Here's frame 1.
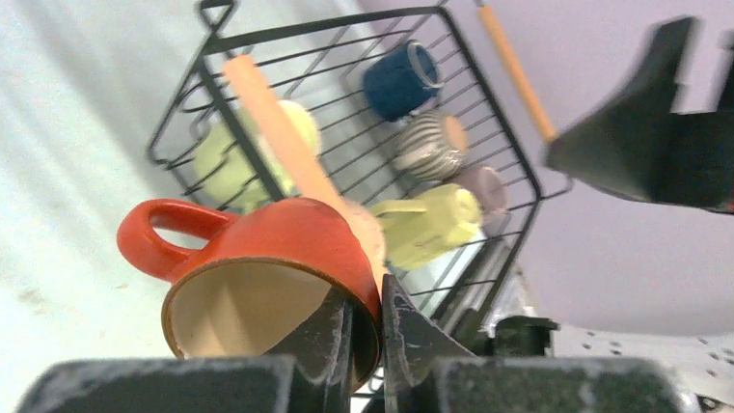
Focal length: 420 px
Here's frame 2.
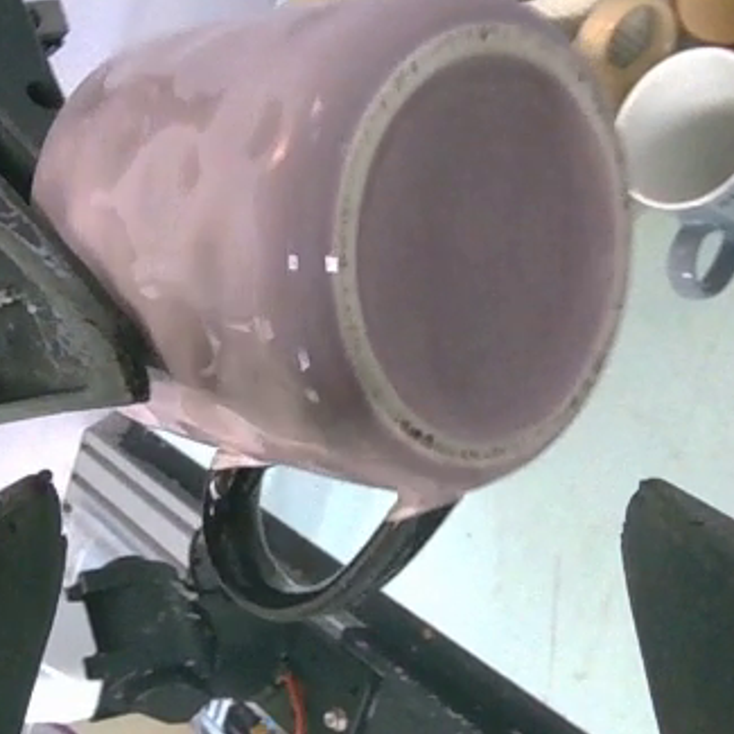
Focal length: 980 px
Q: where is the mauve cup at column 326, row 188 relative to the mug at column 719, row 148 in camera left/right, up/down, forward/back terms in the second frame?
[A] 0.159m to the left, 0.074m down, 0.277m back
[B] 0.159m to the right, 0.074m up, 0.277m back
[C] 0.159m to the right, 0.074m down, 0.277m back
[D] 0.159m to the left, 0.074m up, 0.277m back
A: A
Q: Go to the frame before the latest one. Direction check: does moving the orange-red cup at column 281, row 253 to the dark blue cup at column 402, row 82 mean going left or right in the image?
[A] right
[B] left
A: A
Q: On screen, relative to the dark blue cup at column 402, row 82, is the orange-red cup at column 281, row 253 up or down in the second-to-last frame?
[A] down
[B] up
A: A
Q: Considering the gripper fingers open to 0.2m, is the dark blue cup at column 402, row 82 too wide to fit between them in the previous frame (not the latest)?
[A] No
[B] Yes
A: A
